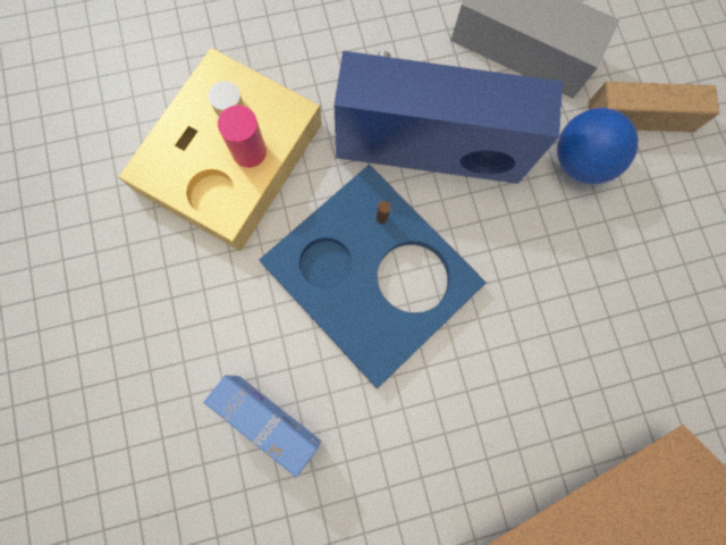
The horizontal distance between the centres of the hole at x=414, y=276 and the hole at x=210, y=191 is 0.122m.
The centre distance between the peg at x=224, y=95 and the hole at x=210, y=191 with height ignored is 0.053m.
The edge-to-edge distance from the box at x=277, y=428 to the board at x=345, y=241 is 0.040m.
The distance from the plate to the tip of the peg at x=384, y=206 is 0.020m.
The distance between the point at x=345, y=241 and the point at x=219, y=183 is 0.079m.
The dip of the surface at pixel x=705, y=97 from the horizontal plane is 0°.
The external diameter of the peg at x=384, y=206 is 0.007m.
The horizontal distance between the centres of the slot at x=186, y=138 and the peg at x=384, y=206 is 0.118m.
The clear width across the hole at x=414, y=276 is 0.041m.
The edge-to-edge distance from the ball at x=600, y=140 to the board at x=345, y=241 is 0.080m.
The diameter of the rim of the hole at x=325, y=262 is 0.030m.
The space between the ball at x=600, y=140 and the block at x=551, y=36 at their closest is 0.022m.
